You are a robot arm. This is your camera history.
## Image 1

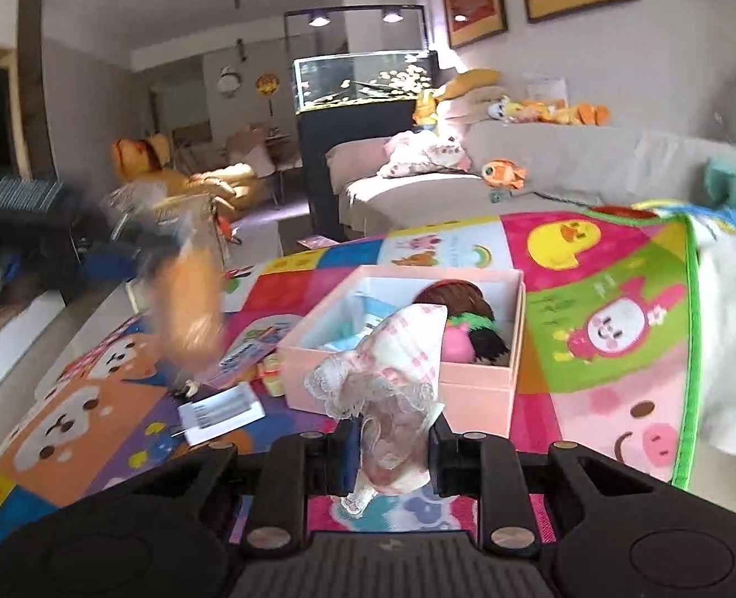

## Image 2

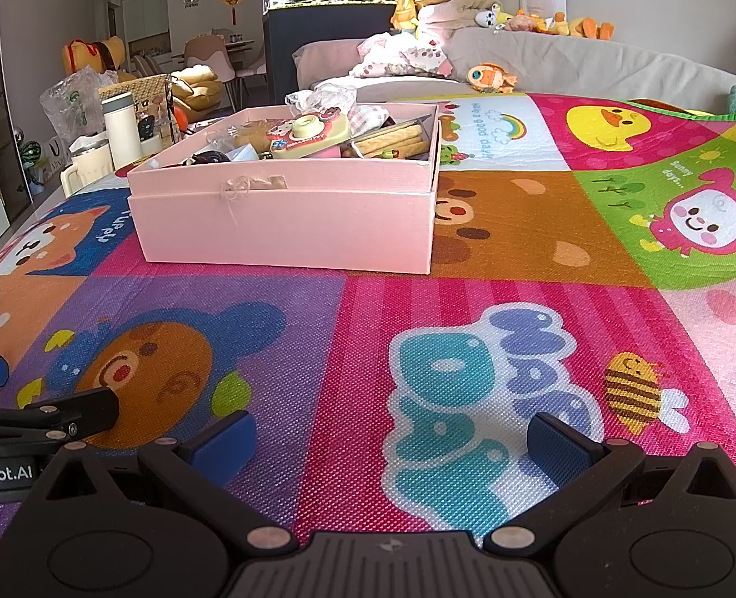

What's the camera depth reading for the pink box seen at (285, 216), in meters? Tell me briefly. The camera is 0.23 m from the pink box seen at (285, 216).
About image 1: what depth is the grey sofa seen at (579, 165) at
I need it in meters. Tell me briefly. Roughly 1.23 m.
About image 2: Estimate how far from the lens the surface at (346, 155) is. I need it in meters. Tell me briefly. The surface at (346, 155) sits about 0.25 m away.
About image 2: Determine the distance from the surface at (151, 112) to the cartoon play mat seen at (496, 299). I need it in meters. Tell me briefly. Around 0.93 m, point to point.
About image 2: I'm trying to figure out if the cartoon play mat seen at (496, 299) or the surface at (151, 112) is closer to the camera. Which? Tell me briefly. Going with the cartoon play mat seen at (496, 299).
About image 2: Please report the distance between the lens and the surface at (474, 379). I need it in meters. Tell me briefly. Roughly 0.17 m from the viewpoint.
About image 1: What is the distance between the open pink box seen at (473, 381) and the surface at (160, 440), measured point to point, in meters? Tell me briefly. I'd say 0.29 m.
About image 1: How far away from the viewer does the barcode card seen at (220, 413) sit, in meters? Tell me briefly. 0.36 m.
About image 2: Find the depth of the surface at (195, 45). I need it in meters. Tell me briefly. Somewhere near 3.06 m.
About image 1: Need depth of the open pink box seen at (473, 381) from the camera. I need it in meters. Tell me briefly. I'd estimate 0.29 m.
